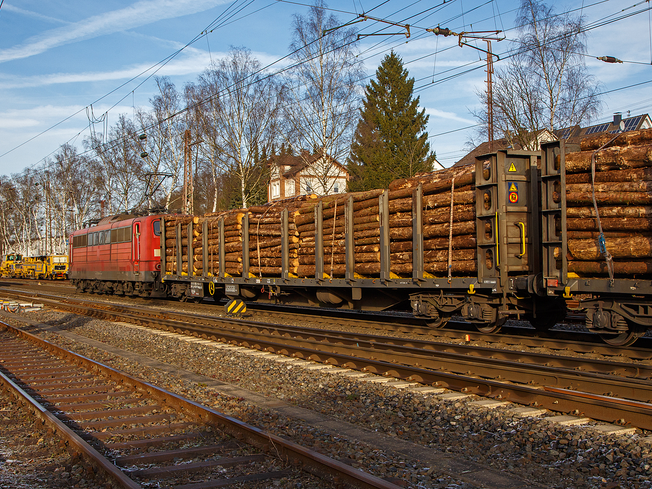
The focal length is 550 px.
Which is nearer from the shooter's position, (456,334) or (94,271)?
(456,334)

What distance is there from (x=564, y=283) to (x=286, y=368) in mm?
4540

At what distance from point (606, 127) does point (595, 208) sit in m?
31.3

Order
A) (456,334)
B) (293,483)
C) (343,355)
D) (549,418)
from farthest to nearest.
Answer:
(456,334) > (343,355) > (549,418) > (293,483)

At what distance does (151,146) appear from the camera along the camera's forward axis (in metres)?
39.6

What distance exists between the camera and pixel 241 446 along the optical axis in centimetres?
518

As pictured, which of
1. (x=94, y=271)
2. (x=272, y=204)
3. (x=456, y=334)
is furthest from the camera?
(x=94, y=271)

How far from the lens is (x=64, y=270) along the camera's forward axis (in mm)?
48759

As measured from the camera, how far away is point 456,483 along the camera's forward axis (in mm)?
4265

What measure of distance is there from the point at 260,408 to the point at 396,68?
126 ft

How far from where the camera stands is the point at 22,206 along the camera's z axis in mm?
62242

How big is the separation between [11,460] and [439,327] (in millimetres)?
8230

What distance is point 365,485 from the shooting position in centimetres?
402

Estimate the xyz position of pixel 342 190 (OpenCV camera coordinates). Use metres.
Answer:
(1.58, -5.28, 53.86)

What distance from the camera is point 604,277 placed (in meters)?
8.14

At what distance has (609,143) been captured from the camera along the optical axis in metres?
8.31

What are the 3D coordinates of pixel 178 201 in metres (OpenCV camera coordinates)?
(-16.61, -4.81, 62.27)

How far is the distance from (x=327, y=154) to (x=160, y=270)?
12466 millimetres

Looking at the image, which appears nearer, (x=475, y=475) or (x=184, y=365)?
(x=475, y=475)

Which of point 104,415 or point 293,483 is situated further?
point 104,415

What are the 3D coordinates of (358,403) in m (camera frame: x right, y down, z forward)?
(0.40, 1.96, 6.77)

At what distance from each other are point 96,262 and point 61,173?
110 ft

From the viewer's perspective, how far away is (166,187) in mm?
38235
